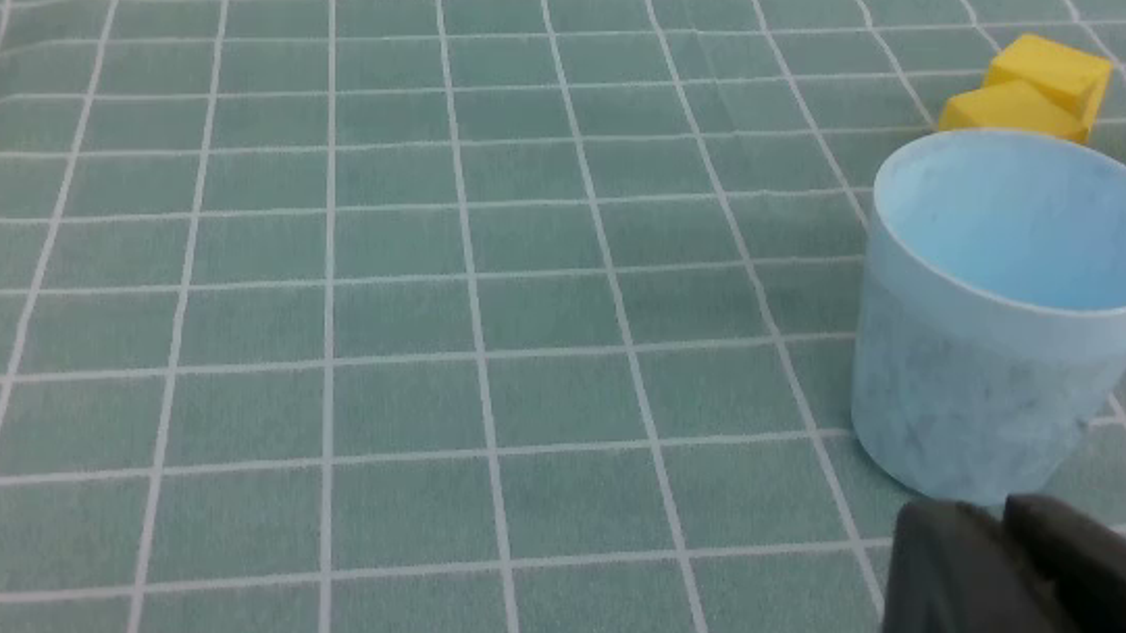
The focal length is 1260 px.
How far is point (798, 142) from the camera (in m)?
0.502
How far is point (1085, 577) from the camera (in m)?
0.098
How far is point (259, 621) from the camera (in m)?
0.324
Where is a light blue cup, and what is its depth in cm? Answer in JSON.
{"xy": [948, 375], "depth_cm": 33.4}
